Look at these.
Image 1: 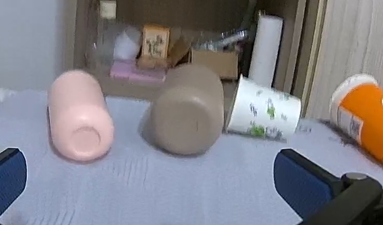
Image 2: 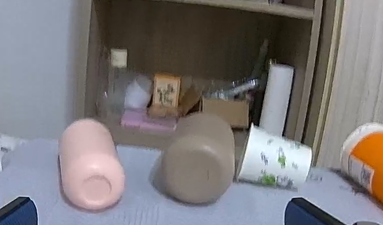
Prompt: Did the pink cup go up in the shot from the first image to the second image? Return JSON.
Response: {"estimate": "no"}

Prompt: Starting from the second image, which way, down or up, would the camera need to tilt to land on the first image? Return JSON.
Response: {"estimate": "down"}

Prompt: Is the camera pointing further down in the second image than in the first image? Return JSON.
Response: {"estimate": "no"}

